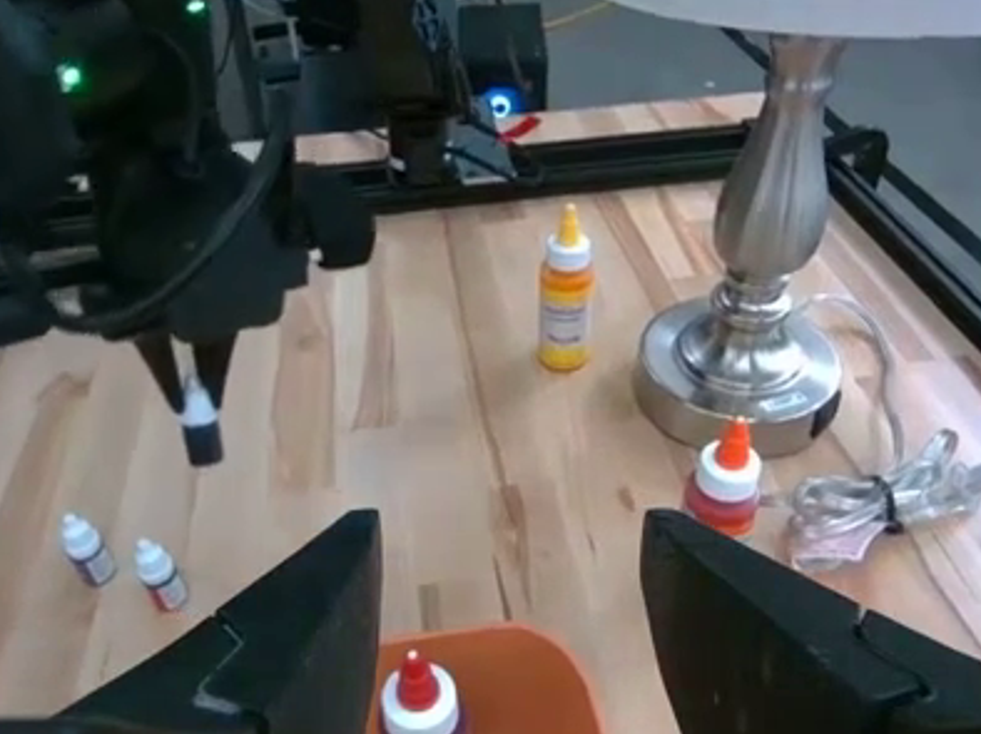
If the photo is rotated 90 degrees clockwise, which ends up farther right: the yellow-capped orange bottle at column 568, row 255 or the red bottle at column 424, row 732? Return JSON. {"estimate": "the yellow-capped orange bottle"}
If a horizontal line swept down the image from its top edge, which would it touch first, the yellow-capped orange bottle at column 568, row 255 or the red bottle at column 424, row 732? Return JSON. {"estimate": "the yellow-capped orange bottle"}
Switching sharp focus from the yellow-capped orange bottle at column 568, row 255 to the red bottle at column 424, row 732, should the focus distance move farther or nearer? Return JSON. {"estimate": "nearer"}
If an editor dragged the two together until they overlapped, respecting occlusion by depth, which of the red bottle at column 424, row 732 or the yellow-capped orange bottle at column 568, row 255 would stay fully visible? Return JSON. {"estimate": "the red bottle"}
